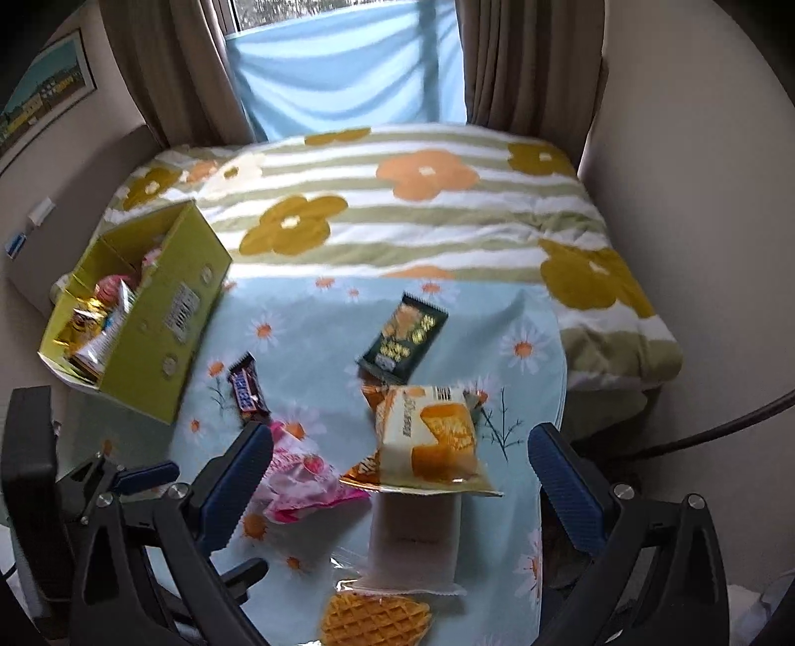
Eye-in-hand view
Teleop here, how wide is the dark green snack bar @ [404, 339] so I can set the jaws? Answer in a sentence.
Side to side, the width of the dark green snack bar @ [404, 339] is about 4.9 cm.
Which one is closer up, the gold snack packet @ [426, 436] or the blue daisy cloth? Answer in a sentence.
Weighing the gold snack packet @ [426, 436] against the blue daisy cloth for camera distance, the nearer is the gold snack packet.
Work out how far the box is from the camera's viewpoint. Answer in a sentence.
From the lens, the box is about 22.9 cm away.
What depth does the camera see the dark green snack bar @ [404, 339] at? Answer in a sentence.
The range from the camera to the dark green snack bar @ [404, 339] is 29.8 cm.
